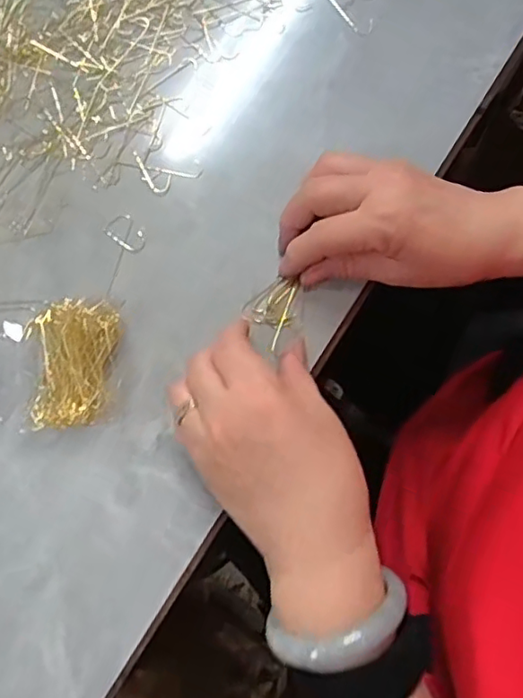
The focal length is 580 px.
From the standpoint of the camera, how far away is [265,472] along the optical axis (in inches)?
11.06

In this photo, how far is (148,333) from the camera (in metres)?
0.36

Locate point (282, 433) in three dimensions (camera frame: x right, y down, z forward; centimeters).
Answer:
(1.0, 3.8, 28.2)

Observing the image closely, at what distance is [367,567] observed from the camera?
27.9 cm

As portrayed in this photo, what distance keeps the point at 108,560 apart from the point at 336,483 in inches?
5.79

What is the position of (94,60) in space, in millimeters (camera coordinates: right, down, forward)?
(-121, -209, 398)

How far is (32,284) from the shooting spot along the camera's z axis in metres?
0.37

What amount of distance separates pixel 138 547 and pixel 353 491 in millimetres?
135

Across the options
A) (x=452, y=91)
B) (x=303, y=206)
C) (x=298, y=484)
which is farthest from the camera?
(x=452, y=91)

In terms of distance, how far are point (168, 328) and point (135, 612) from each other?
15.7cm

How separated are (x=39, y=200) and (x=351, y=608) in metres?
0.30

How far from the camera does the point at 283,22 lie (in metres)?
0.40

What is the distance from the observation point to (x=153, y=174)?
0.38 m

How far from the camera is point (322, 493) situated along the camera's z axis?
28.1cm

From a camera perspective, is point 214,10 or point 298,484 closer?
point 298,484

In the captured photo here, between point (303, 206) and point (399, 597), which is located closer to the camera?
point (399, 597)

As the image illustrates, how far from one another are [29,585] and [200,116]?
0.31 meters

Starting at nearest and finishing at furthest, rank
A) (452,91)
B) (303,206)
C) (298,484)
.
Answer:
(298,484), (303,206), (452,91)

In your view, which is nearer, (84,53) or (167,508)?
(167,508)

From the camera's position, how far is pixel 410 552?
0.42 metres

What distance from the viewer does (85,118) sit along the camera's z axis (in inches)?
15.37

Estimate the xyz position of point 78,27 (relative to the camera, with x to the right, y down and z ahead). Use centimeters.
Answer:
(-13.5, -23.8, 40.2)

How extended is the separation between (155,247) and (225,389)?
0.427 feet
